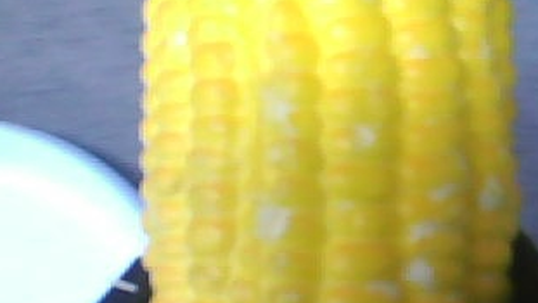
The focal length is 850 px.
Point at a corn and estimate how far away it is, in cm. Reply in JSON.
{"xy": [333, 194], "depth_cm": 9.4}
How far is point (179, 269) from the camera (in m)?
0.099
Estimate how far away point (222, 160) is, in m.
0.098
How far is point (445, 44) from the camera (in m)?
0.101
